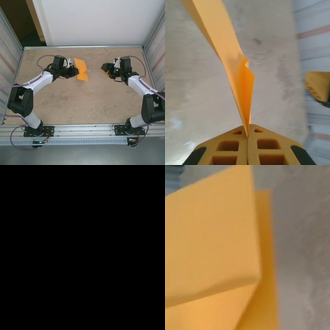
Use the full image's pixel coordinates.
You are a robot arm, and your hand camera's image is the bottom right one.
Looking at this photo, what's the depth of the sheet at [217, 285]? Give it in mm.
227
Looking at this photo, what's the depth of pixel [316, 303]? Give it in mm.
330
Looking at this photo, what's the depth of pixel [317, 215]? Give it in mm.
333
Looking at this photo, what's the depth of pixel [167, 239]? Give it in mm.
274
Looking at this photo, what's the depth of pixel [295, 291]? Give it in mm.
366
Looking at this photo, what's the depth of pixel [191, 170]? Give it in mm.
748
